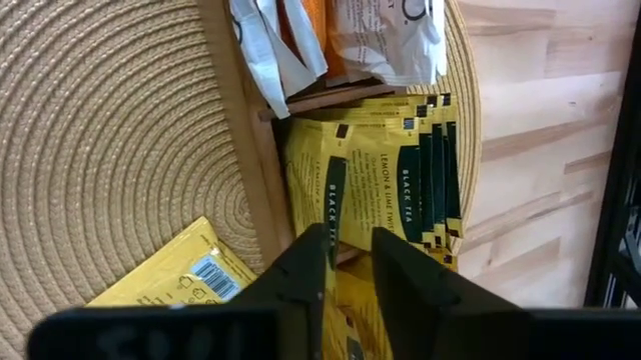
horizontal and vertical fingertip correction for the yellow sachet located at <194, 273> = 8 cm to the left, 5 cm down
